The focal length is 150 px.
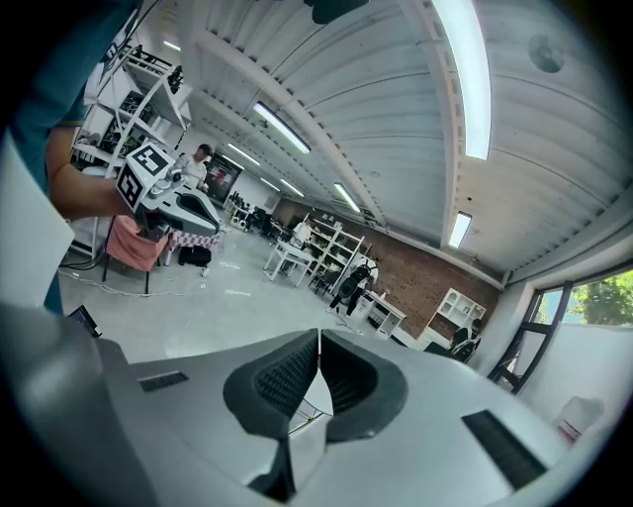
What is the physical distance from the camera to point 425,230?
365.7 centimetres

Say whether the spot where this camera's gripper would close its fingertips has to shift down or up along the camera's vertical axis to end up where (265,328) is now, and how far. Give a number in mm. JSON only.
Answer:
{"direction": "down", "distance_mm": 914}

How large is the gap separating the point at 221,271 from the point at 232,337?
4.817 ft

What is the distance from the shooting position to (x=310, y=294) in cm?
389.9

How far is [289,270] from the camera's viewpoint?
4246mm

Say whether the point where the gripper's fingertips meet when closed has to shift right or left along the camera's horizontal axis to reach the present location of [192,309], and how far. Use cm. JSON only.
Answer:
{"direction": "left", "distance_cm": 144.9}

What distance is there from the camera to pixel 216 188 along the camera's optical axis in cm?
525.1

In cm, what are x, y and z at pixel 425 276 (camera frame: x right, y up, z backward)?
(309.4, -58.5, -381.0)

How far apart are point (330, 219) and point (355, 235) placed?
3.913ft

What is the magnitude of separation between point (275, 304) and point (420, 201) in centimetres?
356.0

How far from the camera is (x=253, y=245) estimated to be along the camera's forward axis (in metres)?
5.305

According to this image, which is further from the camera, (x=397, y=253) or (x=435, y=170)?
(x=397, y=253)

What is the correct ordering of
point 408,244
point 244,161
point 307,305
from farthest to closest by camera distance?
point 244,161 → point 408,244 → point 307,305

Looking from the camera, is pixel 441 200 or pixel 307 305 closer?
pixel 441 200

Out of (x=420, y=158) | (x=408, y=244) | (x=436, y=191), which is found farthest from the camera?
(x=408, y=244)

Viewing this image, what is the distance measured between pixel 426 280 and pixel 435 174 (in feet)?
10.075

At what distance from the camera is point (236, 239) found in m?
4.741

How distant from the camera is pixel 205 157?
6.258ft

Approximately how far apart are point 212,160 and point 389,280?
8.186 metres

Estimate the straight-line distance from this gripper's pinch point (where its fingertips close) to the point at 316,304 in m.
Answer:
3.541

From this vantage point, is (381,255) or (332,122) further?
(381,255)

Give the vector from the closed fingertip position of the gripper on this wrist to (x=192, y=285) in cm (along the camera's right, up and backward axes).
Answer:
(-173.2, -34.2, -155.0)

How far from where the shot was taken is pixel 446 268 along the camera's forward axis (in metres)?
3.472

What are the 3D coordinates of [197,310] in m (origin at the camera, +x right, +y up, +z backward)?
(-1.417, -0.622, -1.388)

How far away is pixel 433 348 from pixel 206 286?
312.5 cm

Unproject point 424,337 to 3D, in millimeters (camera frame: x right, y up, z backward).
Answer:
(2780, -2131, -3193)

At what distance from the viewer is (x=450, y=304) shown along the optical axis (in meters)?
2.980
